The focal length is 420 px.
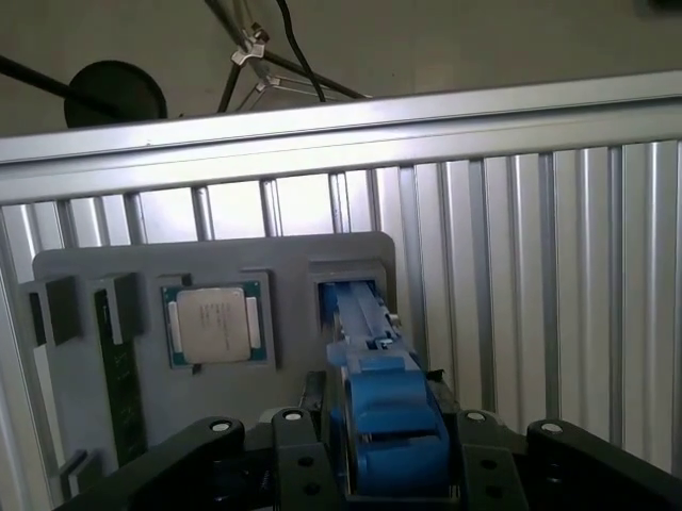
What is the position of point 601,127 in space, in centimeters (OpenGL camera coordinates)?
(14.8, 7.5, -23.7)

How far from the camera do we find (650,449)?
0.26m

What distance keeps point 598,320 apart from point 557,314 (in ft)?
0.08

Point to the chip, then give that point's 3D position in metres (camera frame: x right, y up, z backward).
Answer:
[218, 323], at (-0.068, -0.036, -0.228)

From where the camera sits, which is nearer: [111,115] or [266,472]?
[266,472]

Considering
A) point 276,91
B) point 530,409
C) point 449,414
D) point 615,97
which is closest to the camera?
point 449,414

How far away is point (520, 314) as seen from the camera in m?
0.25

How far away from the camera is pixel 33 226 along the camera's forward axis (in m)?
0.24

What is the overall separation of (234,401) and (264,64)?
2.431 ft

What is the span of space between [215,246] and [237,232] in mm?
14

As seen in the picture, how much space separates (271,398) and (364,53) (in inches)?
38.11

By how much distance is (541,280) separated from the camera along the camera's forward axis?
0.814 ft

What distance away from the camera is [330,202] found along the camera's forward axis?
24.1 centimetres

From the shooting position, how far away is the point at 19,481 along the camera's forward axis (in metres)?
0.26

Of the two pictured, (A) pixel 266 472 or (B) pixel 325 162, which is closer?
(A) pixel 266 472

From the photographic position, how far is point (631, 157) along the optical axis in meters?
0.24

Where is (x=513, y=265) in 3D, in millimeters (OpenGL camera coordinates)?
(101, -5, -247)

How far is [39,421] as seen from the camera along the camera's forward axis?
0.26 meters
